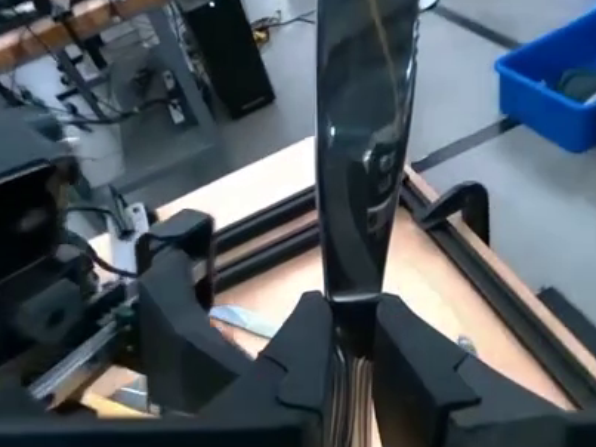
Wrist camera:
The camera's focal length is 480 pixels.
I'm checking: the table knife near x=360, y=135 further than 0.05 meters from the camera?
yes
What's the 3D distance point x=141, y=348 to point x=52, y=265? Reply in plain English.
They're about 0.046 meters apart.
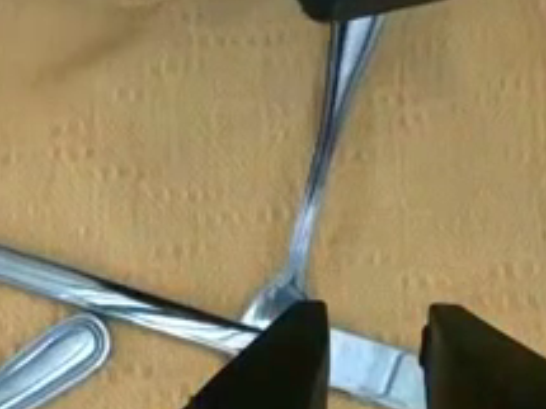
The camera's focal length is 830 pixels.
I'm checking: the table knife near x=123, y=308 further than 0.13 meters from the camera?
yes
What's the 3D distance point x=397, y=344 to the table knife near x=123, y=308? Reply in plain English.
They're about 0.091 meters apart.
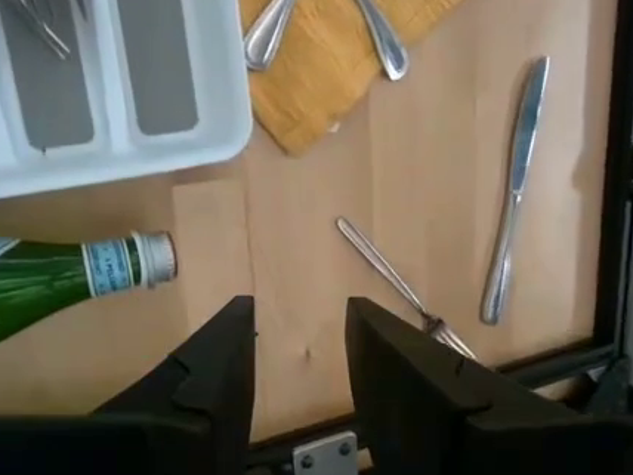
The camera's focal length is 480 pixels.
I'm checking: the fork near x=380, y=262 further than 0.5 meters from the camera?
no
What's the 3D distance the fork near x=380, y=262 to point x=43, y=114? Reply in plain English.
They're about 0.243 meters apart.
